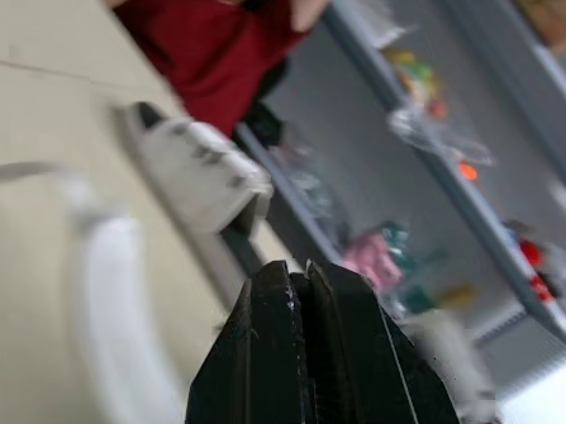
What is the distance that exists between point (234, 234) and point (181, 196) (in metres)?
0.061

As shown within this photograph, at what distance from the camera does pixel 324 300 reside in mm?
77

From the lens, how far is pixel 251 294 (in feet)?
0.254

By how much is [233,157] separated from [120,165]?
96 millimetres

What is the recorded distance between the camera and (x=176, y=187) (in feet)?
1.376

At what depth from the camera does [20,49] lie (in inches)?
14.09

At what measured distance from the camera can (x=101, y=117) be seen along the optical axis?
416 mm

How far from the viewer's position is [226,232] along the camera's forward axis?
17.08 inches

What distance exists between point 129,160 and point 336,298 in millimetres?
367

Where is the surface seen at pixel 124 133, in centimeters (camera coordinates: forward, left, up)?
(44.2, 14.1, 7.0)

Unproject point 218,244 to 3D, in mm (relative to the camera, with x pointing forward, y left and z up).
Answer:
(414, 54, -28)

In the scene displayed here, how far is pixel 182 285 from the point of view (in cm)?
35.8

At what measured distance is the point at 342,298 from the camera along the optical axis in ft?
0.249

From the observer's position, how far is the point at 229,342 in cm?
7.0

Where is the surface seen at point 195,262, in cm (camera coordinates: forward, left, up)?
(40.2, 7.1, -4.1)

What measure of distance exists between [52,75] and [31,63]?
0.076 ft
